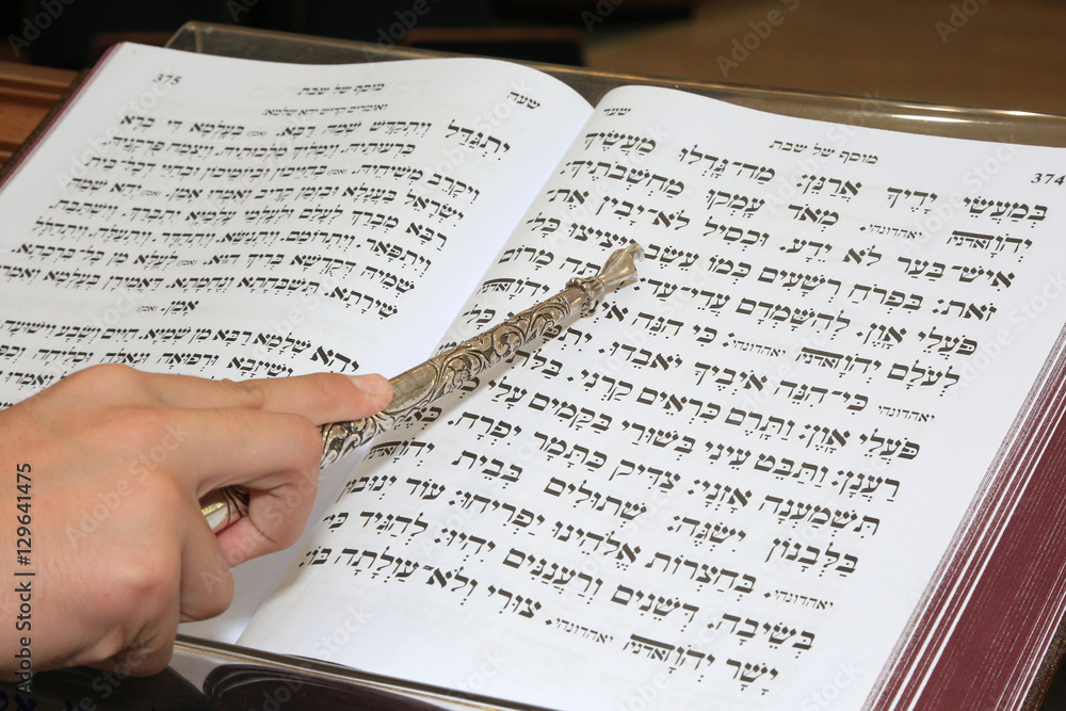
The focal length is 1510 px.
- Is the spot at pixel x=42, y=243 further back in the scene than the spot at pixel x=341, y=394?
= Yes.
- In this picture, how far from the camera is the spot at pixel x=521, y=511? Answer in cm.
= 47.0
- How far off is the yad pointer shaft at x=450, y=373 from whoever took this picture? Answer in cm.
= 48.9
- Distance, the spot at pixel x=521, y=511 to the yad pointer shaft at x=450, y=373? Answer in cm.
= 5.2
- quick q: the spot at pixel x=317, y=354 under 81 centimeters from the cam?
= Yes.
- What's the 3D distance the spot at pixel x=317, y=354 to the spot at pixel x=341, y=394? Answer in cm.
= 6.4
